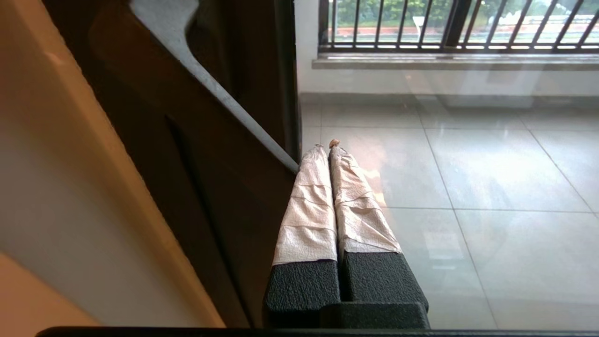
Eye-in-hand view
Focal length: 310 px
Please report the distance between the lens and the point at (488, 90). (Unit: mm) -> 2030 mm
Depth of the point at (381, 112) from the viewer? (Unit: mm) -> 2035 mm
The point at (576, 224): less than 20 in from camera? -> No
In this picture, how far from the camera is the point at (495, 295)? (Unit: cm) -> 113.4 cm
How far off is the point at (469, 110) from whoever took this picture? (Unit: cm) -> 201.0 cm
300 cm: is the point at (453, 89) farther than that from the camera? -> No
